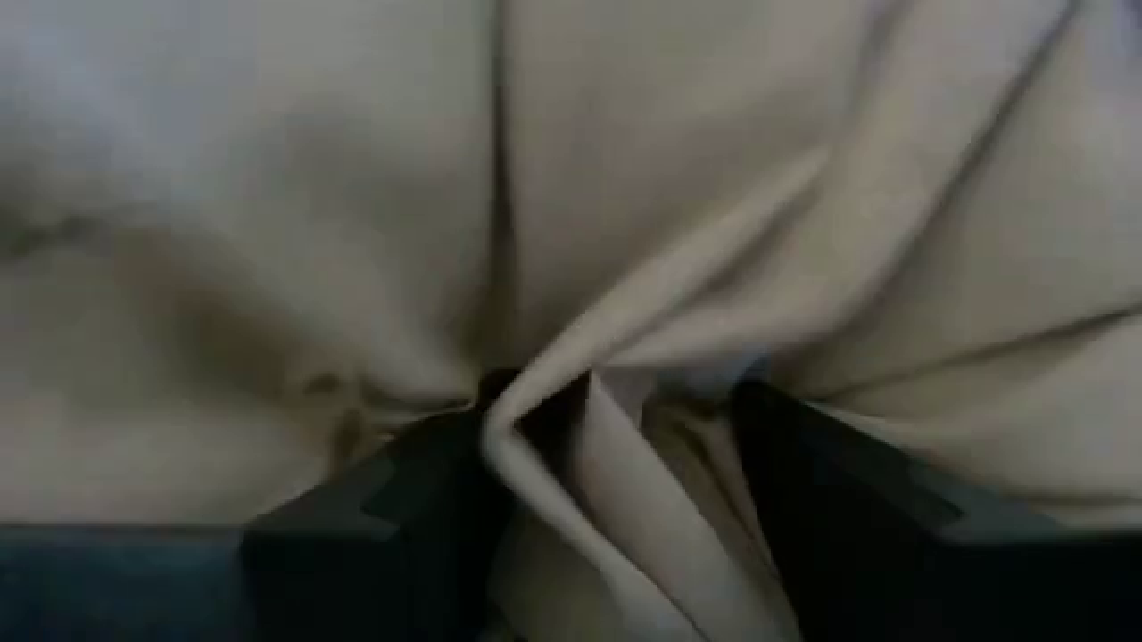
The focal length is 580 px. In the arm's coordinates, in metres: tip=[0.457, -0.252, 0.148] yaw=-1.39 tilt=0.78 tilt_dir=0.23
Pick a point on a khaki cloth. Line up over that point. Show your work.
Khaki cloth: pixel (589, 214)
Spot straight below the gripper: (627, 421)
Offset right in the picture ~ -0.007 m
Offset up in the picture ~ 0.031 m
Picture right, in the arm's axes = (cos(yaw), sin(yaw)) = (cos(-1.39), sin(-1.39)) = (0.180, -0.984)
Picture up, in the arm's axes = (-sin(yaw), cos(yaw)) = (0.984, 0.180)
Move = offset right * picture right + offset up * picture up = -0.007 * (0.180, -0.984) + 0.031 * (0.984, 0.180) = (0.029, 0.012) m
New position = tip + move = (0.457, -0.252) + (0.029, 0.012) = (0.486, -0.240) m
Distance to move = sqrt(0.029**2 + 0.012**2) = 0.031 m
Lined up before moving (within 0.02 m)? 0.031 >= 0.02, so no
